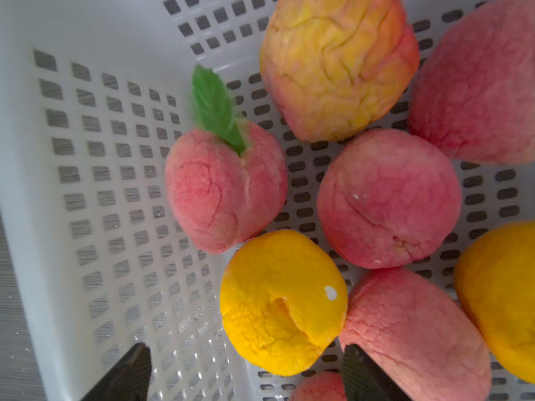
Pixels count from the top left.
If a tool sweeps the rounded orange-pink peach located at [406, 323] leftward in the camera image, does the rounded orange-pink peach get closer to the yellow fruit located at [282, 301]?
Yes
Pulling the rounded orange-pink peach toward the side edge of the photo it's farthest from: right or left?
Left
